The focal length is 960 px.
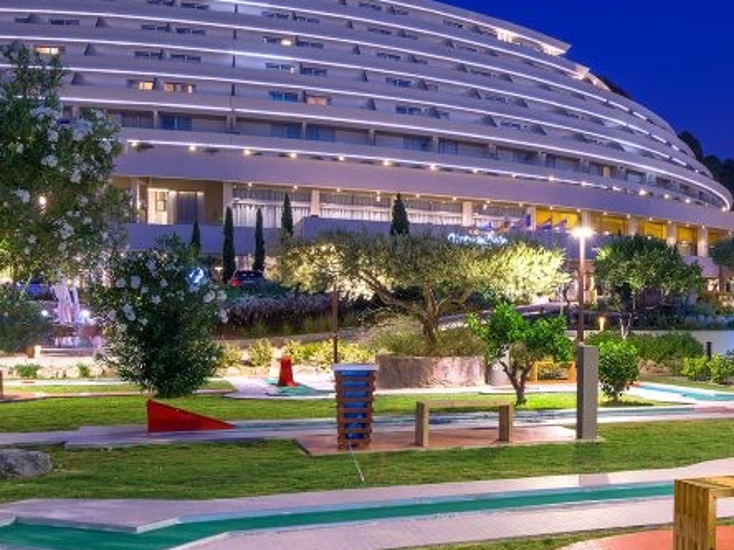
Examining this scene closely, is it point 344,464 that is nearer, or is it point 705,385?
point 344,464

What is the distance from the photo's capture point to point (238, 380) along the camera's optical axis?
2855 cm

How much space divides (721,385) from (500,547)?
1902cm

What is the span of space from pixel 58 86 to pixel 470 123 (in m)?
60.4

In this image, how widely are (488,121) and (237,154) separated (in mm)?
19547

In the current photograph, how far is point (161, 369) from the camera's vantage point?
20.2 m

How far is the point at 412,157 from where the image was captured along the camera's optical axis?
68.2m

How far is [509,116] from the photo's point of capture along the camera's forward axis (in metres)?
74.3

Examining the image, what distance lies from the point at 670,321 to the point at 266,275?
20.1 metres

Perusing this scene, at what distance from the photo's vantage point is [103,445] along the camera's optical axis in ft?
50.4

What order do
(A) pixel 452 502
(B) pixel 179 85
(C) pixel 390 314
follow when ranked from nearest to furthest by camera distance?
(A) pixel 452 502, (C) pixel 390 314, (B) pixel 179 85

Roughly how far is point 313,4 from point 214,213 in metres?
23.1

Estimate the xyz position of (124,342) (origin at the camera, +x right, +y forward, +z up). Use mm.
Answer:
(-4652, 20549, -1377)

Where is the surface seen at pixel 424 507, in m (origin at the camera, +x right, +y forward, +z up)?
(0.61, 9.80, -2.38)

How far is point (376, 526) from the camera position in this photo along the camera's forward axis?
8.90 metres

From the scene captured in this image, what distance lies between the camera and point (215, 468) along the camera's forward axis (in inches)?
507

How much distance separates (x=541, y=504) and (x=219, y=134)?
59937mm

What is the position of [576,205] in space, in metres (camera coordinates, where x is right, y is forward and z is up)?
(15.42, 68.85, 5.10)

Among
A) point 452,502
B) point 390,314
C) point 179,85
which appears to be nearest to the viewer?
point 452,502

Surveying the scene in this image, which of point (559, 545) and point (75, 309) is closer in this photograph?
point (559, 545)

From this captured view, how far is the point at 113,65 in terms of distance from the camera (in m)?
70.4

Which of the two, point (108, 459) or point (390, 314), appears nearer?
point (108, 459)

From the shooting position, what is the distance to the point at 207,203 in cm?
6813
